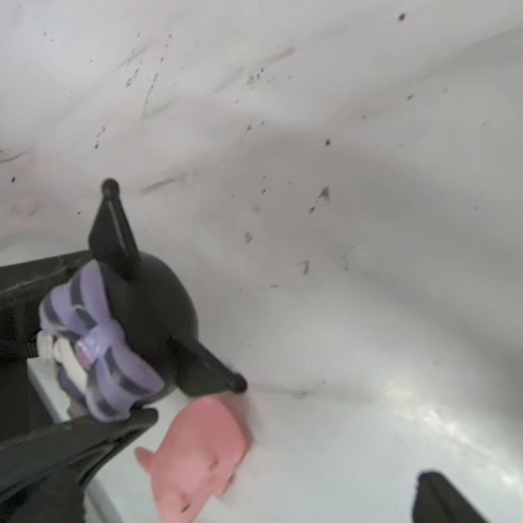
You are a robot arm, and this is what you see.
(1) Suppose the lens is sharp at the distance of the purple bow. Is the pink plastic pig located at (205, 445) blurry from being behind the focus or in front of the focus?
Solution: behind the focus
(2) Scanning the image left to right, which of the purple bow or the pink plastic pig would the arm reach last?
Solution: the pink plastic pig
(3) Under the convention that brightness falls off with distance from the lens in a depth image, which object shows up more dimly, the purple bow or the pink plastic pig?
Solution: the pink plastic pig
(4) With zero at the image's left edge, would a horizontal ruler reading at the pink plastic pig exceed one at the purple bow?
Solution: yes
